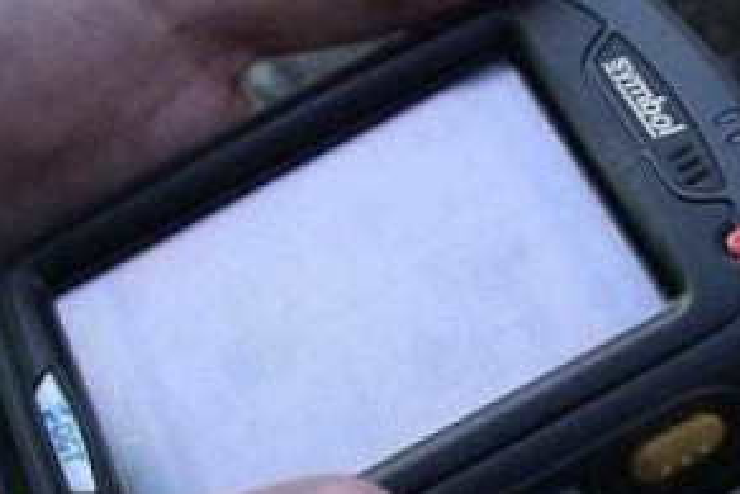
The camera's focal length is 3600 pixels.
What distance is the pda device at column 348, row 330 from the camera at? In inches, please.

about 18.6 in

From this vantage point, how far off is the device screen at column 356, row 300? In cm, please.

about 47.6 cm

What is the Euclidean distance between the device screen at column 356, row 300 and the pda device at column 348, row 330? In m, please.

about 0.005 m

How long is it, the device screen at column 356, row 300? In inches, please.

about 2.8 in

